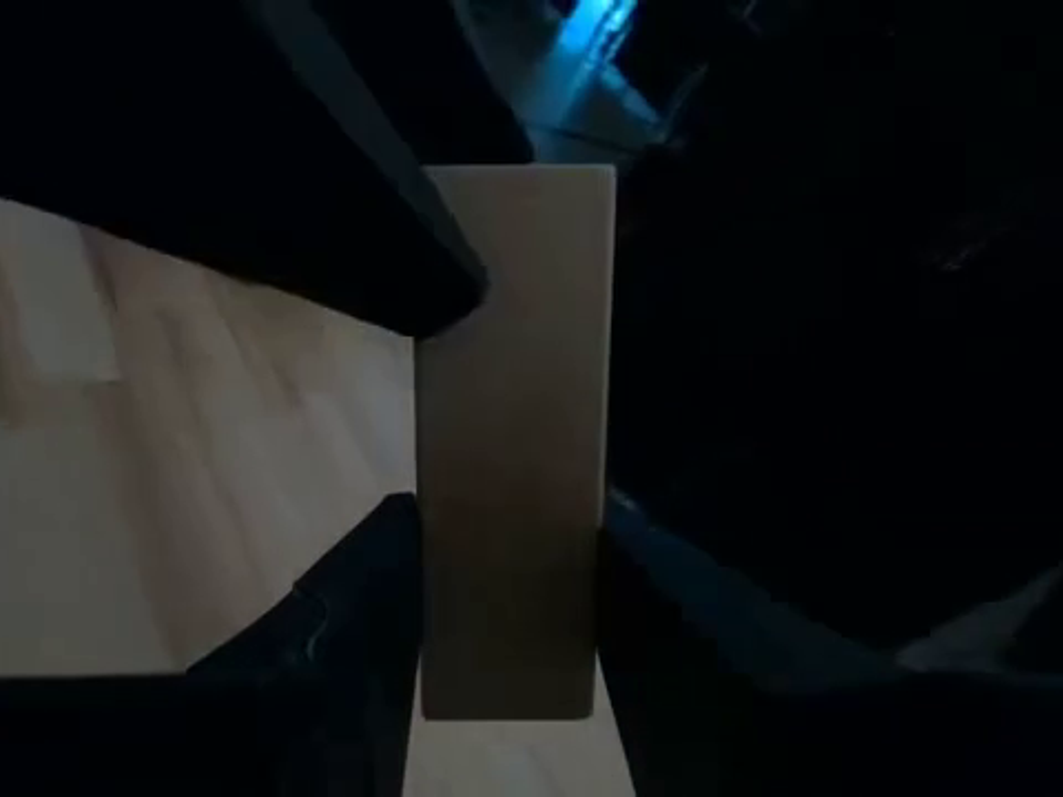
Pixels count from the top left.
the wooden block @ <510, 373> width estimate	0.024 metres.
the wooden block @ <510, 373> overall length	0.073 metres.
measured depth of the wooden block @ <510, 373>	0.091 metres.
